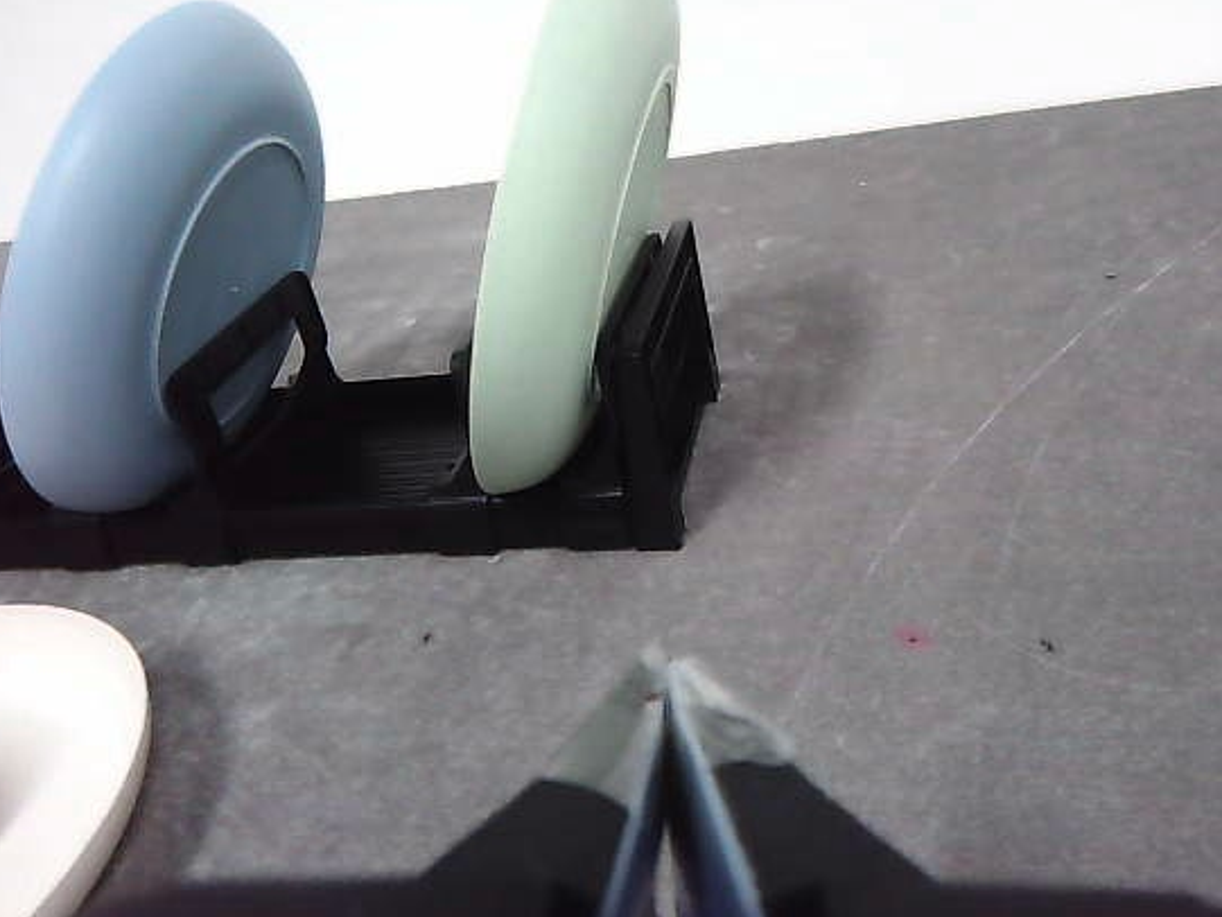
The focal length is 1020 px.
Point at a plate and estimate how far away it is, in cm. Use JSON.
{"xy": [177, 199], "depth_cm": 32.8}
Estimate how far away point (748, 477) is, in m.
0.39
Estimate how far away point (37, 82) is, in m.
0.82
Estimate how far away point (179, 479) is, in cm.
39.9
